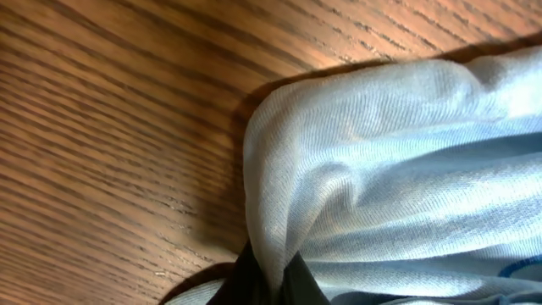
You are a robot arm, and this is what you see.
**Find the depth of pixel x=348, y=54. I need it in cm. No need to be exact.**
8 centimeters.

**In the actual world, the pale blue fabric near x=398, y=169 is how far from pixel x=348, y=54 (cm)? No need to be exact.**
4 centimeters.

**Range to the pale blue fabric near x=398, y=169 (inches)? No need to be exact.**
3 inches.

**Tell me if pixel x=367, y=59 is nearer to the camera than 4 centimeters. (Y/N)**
N.

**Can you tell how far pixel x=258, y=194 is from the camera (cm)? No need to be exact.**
8 centimeters.

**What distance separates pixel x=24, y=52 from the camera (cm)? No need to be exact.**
8 centimeters.

